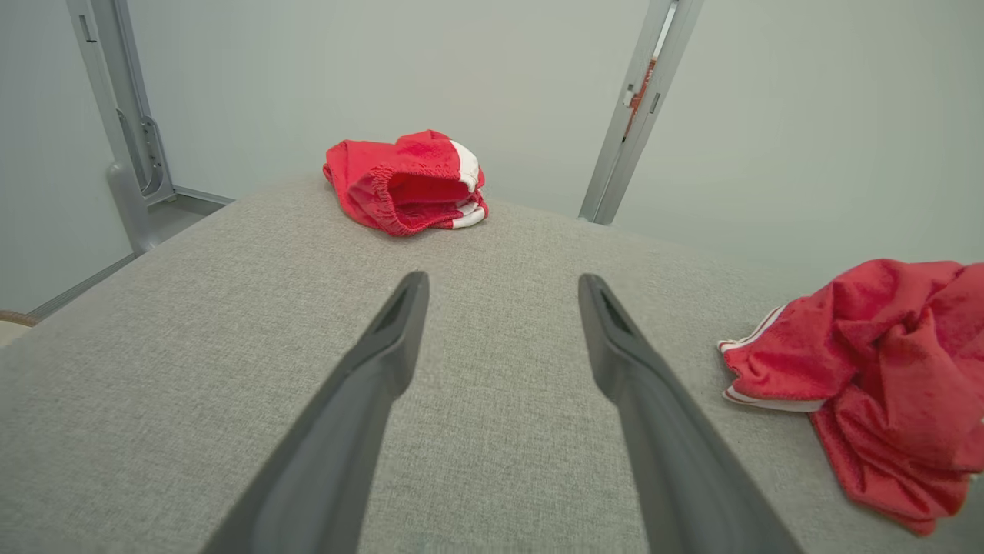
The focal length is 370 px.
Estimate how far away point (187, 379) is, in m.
0.198
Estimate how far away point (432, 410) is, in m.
0.207
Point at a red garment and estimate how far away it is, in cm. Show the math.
Location: (862, 356)
Endpoints: (851, 269), (851, 498)
Apparent size = 498 − 269 = 229 px
Real size ≈ 13.6 cm
Depth = focal length × real size ÷ apparent size = 370 × 13.6 ÷ 229 = 22.0 cm
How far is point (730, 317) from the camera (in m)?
0.328
